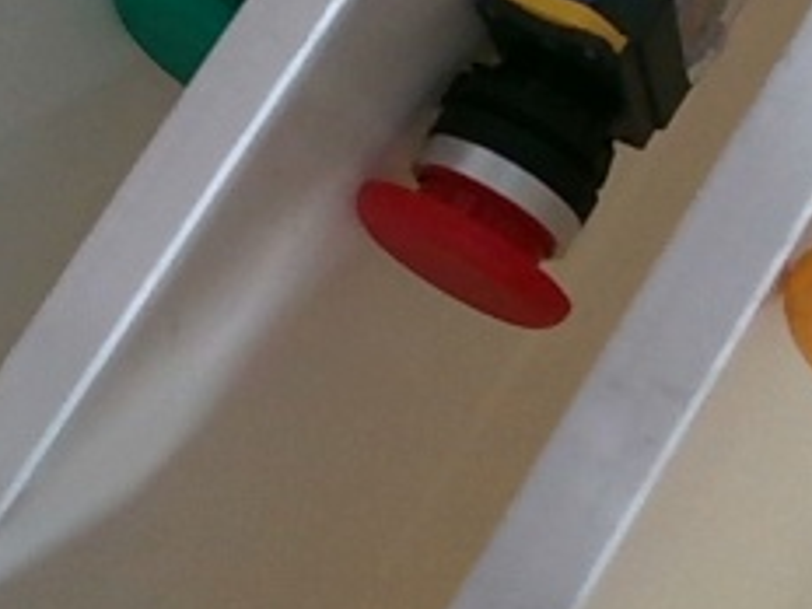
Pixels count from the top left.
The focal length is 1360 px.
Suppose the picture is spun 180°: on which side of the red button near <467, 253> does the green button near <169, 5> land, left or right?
right
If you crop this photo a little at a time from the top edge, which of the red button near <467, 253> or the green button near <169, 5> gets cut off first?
the green button
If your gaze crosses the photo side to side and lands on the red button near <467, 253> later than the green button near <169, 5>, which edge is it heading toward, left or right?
right
